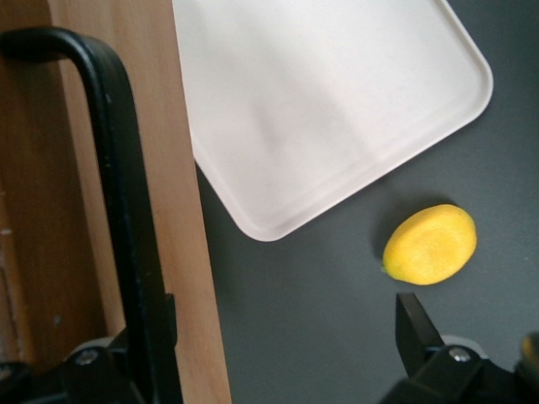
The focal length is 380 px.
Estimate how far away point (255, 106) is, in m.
0.360
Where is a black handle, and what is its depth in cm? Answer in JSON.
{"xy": [152, 367], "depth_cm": 10.7}
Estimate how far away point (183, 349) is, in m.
0.170
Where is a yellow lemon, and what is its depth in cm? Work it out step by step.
Pixel: (431, 246)
Endpoints: (398, 279), (465, 212)
Size in pixels = sqrt((465 - 398)^2 + (279 - 212)^2) = 95 px
Real size: about 8.0 cm
Distance from the camera = focal length * real size / size in pixels = 380 * 8.0 / 95 = 32.0 cm
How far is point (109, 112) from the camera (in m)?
0.100
